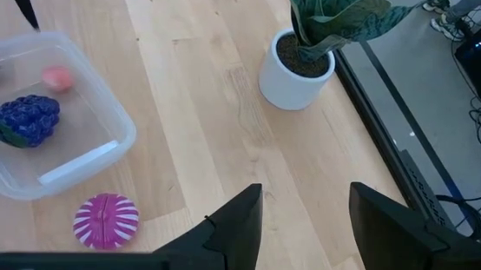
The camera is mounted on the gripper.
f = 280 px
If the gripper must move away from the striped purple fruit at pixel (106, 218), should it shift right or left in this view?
right

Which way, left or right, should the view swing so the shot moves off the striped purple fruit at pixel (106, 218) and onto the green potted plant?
right

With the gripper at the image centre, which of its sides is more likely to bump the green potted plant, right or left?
right

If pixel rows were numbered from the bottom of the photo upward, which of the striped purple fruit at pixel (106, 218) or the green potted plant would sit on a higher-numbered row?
the green potted plant

